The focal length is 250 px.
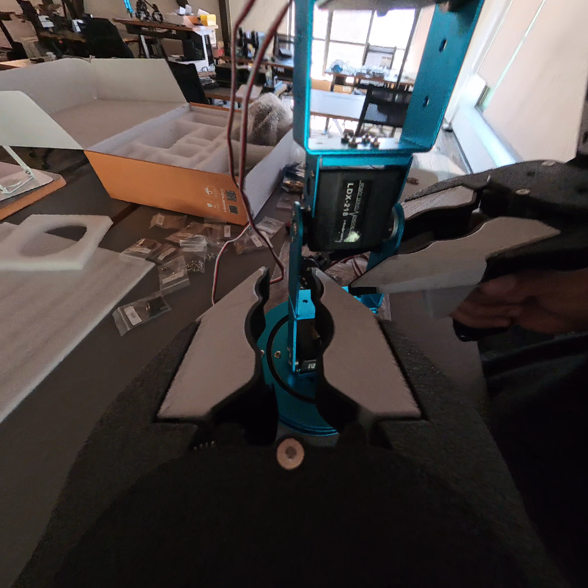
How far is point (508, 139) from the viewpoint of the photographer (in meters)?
2.687

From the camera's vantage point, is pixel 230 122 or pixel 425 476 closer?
pixel 425 476

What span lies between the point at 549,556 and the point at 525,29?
16.162ft

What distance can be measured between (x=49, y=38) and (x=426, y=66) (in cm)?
688.6

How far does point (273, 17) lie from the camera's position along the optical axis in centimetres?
471.2

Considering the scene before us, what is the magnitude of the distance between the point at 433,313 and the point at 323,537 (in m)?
0.148

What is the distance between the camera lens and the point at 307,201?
12.1 centimetres

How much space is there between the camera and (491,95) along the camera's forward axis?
10.977 ft

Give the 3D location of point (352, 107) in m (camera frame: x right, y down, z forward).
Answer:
(0.528, -1.667, 2.211)

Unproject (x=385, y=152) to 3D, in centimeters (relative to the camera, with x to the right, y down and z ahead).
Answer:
(3.7, -5.8, 10.0)

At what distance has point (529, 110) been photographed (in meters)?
2.466

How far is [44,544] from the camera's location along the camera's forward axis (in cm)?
4.3

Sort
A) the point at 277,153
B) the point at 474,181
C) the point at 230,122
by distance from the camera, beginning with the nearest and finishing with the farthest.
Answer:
the point at 474,181 → the point at 230,122 → the point at 277,153

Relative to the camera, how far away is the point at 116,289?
0.332 m

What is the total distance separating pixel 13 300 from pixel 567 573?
0.593 metres

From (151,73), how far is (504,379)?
913 mm

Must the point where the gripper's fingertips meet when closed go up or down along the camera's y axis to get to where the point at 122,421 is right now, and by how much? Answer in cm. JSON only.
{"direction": "down", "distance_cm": 4.6}

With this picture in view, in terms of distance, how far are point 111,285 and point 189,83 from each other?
223.2cm

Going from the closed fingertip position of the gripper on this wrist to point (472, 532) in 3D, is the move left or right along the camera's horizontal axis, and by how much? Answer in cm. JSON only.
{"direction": "right", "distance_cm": 3.0}

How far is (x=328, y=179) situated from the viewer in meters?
0.107

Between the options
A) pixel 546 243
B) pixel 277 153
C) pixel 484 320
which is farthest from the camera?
pixel 277 153

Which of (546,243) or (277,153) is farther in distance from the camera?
(277,153)

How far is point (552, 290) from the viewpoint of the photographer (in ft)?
0.518

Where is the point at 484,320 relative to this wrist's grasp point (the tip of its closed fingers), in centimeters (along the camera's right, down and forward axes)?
(14.8, 3.5, 4.0)

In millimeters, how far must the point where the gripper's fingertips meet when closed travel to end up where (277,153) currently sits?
427

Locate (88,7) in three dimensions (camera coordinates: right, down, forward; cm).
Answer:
(-399.4, -557.4, 480.5)

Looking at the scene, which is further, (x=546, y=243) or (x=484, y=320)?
(x=484, y=320)
